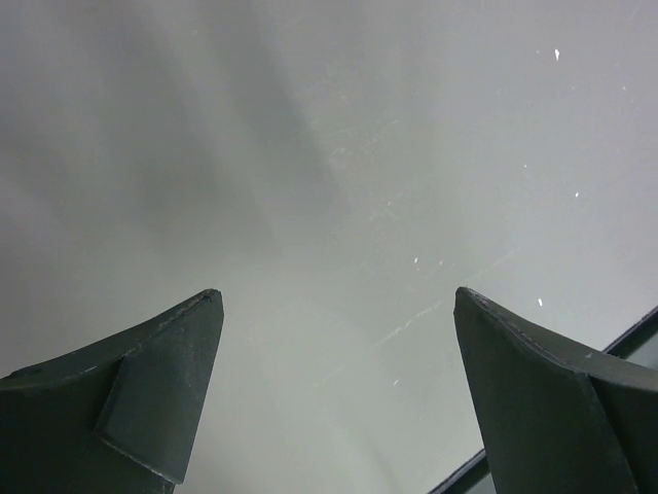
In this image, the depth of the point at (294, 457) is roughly 26.7 cm.
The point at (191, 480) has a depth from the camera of 23.7 cm.
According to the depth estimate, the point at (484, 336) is 11.7 cm from the camera.
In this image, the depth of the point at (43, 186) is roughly 15.8 cm.
